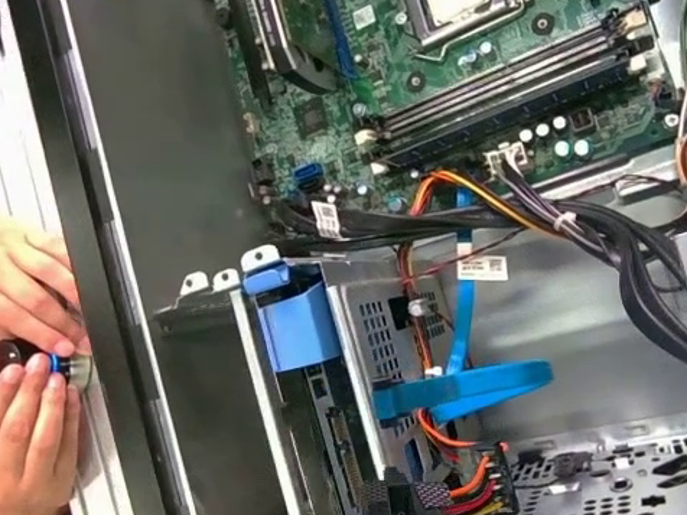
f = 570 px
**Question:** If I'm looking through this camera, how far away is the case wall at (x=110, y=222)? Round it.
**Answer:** The case wall at (x=110, y=222) sits about 10 inches away.

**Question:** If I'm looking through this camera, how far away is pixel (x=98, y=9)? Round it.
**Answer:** Pixel (x=98, y=9) sits about 11 inches away.

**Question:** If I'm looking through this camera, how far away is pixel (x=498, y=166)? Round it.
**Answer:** Pixel (x=498, y=166) sits about 11 inches away.

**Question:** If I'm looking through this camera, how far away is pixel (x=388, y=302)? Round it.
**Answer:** Pixel (x=388, y=302) sits about 10 inches away.

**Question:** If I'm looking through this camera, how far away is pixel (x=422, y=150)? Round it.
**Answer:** Pixel (x=422, y=150) sits about 12 inches away.

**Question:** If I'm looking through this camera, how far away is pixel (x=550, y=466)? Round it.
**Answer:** Pixel (x=550, y=466) sits about 12 inches away.

